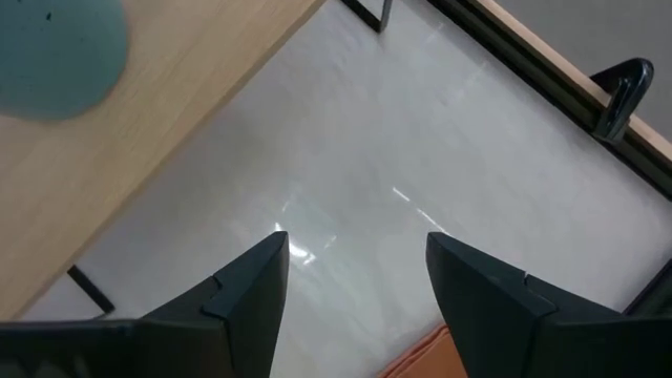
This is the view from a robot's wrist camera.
How distant is the teal mug from the gripper fingertips? I need it in inches.
Answer: Around 6.8 inches, I'd say.
